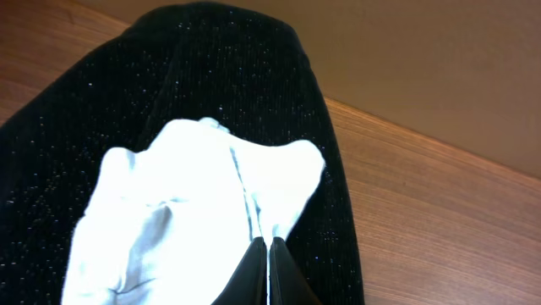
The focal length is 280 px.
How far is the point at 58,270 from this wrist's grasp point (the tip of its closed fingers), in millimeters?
123

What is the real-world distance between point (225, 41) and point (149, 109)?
3.17 inches

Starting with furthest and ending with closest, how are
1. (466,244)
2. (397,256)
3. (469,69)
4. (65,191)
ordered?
1. (466,244)
2. (397,256)
3. (469,69)
4. (65,191)

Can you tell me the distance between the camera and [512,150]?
36.4 cm

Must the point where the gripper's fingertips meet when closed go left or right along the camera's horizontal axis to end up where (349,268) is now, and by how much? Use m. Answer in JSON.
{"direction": "right", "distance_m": 0.052}

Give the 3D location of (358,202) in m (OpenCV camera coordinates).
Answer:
(0.108, 0.061, 0.337)

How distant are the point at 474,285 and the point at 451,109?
8.46 inches

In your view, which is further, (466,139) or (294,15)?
(466,139)

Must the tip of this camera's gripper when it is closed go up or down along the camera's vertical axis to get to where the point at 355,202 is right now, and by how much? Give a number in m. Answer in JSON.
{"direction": "down", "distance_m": 0.027}

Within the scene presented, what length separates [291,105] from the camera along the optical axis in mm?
213

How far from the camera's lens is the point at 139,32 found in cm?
21.8

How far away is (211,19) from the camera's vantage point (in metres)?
0.22

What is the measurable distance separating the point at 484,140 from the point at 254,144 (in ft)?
1.13

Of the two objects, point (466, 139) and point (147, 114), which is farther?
point (466, 139)

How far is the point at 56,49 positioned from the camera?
0.33m

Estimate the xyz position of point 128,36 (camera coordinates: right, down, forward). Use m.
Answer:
(-0.113, -0.092, 0.216)

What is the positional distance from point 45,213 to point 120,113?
0.07m

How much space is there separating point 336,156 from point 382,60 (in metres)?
0.15

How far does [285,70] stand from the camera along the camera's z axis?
22.5cm

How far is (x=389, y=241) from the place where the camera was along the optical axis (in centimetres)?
32.7

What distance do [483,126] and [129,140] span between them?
1.285 feet

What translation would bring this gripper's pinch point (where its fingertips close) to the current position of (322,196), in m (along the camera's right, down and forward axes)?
(0.037, -0.003, 0.095)

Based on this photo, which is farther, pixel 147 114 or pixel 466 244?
pixel 466 244

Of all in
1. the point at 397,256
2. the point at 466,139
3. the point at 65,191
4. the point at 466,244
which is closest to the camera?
the point at 65,191

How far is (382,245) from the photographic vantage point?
0.32 m

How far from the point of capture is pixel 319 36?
286 millimetres

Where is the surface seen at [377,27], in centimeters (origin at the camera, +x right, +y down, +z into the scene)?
(10.0, -11.7, 25.5)
